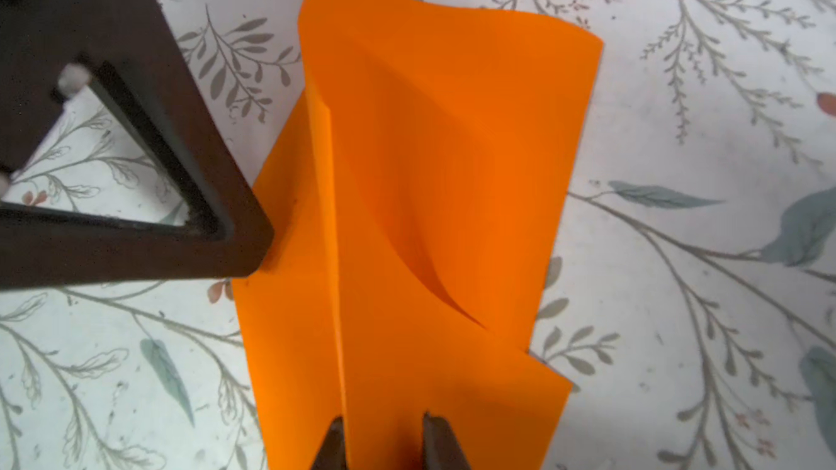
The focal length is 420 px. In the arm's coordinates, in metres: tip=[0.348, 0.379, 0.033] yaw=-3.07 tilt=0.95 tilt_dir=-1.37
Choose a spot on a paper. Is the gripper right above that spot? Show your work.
Paper: at (459, 114)
Spot straight below the gripper: (386, 441)
Error right in the picture: about 0.022 m
Error up in the picture: about 0.086 m
Picture right, in the arm's axes = (cos(yaw), sin(yaw)) = (cos(-3.07), sin(-3.07)) = (-0.997, -0.072)
Picture up, in the arm's axes = (-sin(yaw), cos(yaw)) = (0.072, -0.997)
Move = error right * picture right + error up * picture up = 0.022 * (-0.997, -0.072) + 0.086 * (0.072, -0.997) = (-0.016, -0.087) m
Goal = tip + move = (0.348, 0.379) + (-0.016, -0.087) = (0.332, 0.292) m
Length of the move = sqrt((-0.016)^2 + (-0.087)^2) = 0.088 m
Lined up (within 0.02 m)? 0.088 >= 0.02, so no
